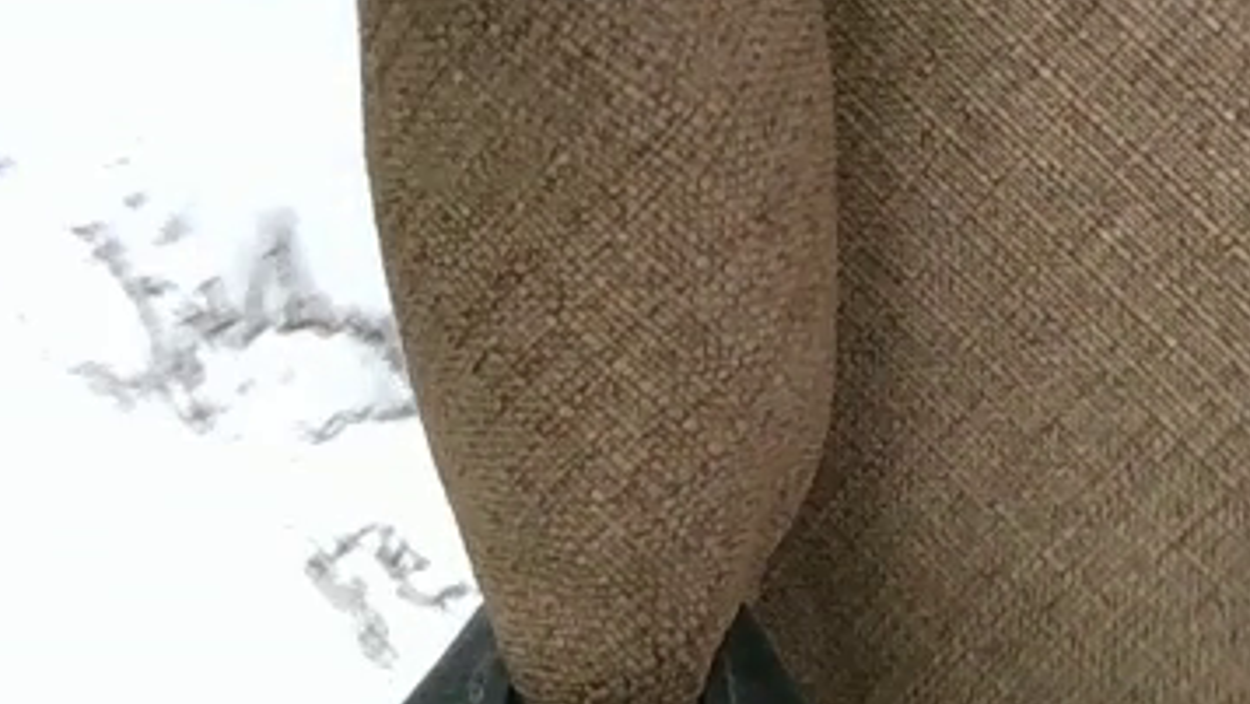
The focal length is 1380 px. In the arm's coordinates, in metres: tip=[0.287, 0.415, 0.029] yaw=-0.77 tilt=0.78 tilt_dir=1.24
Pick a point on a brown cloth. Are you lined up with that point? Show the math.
Brown cloth: pixel (1083, 131)
Where the gripper would land if it went straight down: (657, 610)
Offset right in the picture ≈ 0.045 m
Offset up in the picture ≈ 0.051 m
Picture right, in the arm's axes = (cos(yaw), sin(yaw)) = (cos(-0.77), sin(-0.77)) = (0.718, -0.696)
Picture up, in the arm's axes = (-sin(yaw), cos(yaw)) = (0.696, 0.718)
Move = offset right · picture right + offset up · picture up = 0.045 · (0.718, -0.696) + 0.051 · (0.696, 0.718) = (0.068, 0.005) m
Goal = tip + move = (0.287, 0.415) + (0.068, 0.005) = (0.355, 0.420) m
Length of the move = √(0.068² + 0.005²) = 0.068 m
Lined up (within 0.02 m)? 0.068 ≥ 0.02, so no
